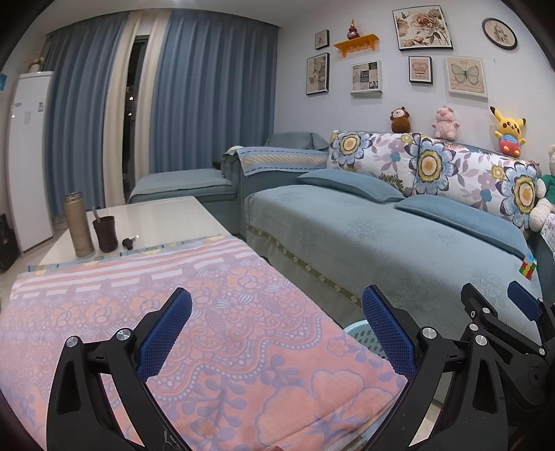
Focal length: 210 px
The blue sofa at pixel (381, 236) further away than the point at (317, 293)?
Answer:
Nope
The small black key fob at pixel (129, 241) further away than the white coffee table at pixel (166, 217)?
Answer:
Nope
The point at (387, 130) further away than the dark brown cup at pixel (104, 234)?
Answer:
Yep
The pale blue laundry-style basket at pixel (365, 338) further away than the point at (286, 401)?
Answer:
Yep
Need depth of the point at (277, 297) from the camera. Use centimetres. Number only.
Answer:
37.2
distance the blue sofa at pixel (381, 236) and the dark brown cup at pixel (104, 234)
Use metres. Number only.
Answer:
0.845
